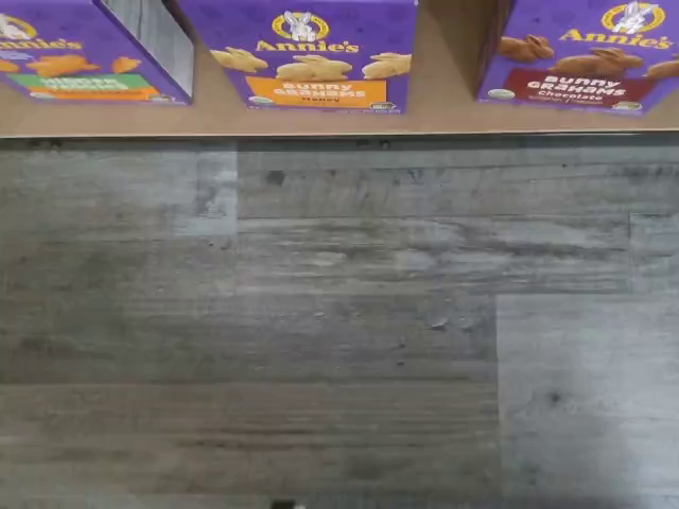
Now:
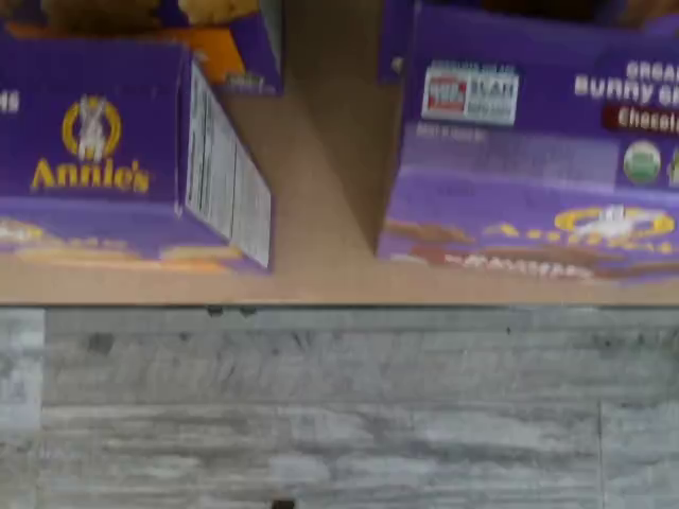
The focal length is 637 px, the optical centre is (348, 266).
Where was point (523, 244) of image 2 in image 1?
[582, 52]
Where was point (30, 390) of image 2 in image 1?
[229, 209]
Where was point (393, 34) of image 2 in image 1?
out of view
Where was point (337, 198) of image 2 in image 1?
[449, 61]
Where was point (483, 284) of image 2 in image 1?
[549, 117]
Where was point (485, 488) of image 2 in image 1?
[545, 273]
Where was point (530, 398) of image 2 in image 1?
[579, 211]
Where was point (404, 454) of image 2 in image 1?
[488, 251]
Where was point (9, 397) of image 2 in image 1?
[213, 213]
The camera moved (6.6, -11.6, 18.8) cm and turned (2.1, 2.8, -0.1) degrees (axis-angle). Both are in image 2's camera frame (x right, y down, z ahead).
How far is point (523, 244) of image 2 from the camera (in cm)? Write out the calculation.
Same point in image 1: (582, 52)
Lens distortion: small
Corrected for the turn = (582, 52) rotated by (-2.1, -2.8, 0.1) degrees = (545, 81)
Parallax in y = 81 - 244 = -163 px
Pixels from centre = 81 - 266 = -185 px
Depth = (focal length * move down - pixels from centre * move ahead) / parallax = (637 * (-11.6) - (-185) * 18.8) / (-163) = (-7389.2 - (-3478)) / (-163) = -3911.2 / (-163) = 24.0 cm
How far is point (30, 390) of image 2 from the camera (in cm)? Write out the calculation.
Same point in image 1: (229, 209)
Lens distortion: small
Corrected for the turn = (229, 209) rotated by (-2.1, -2.8, 0.1) degrees = (197, 232)
Parallax in x = 197 - 30 = 167 px
Pixels from centre = 197 - 348 = -151 px
Depth = (focal length * move right - pixels from centre * move ahead) / parallax = (637 * 6.6 - (-151) * 18.8) / 167 = (4204.2 - (-2838.8)) / 167 = 7043 / 167 = 42.2 cm
